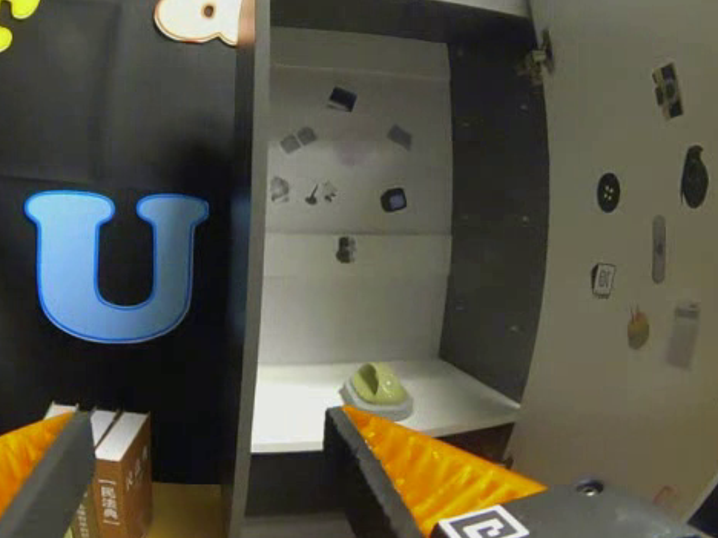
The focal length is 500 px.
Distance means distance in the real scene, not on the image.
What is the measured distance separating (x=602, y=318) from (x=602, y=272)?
0.055 m

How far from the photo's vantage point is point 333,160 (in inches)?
30.90

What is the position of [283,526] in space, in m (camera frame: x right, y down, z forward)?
(-0.070, 0.411, 0.596)

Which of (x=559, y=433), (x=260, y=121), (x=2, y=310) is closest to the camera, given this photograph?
(x=260, y=121)

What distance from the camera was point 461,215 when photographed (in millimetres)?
827

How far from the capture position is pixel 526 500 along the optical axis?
9.8cm

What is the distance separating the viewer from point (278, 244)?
766 millimetres

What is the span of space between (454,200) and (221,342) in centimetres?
50.8

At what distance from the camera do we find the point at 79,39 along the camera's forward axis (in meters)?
0.677

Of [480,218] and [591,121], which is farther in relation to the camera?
[480,218]

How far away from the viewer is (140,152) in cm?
76.4

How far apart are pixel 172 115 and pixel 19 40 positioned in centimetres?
33.9

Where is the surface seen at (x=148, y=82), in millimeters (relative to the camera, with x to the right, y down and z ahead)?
(-363, -375, 747)

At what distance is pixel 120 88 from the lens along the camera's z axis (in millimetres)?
729

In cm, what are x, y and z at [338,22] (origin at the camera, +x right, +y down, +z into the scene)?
(-1.1, -42.4, 66.8)

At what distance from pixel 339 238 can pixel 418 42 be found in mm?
423

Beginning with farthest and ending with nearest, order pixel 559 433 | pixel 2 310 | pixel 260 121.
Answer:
pixel 2 310
pixel 559 433
pixel 260 121

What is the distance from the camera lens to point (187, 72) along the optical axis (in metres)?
0.773

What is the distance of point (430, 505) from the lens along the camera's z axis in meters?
0.107

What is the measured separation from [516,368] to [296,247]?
1.310 ft

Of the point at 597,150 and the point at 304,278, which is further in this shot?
the point at 304,278

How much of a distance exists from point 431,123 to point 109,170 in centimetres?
58.0
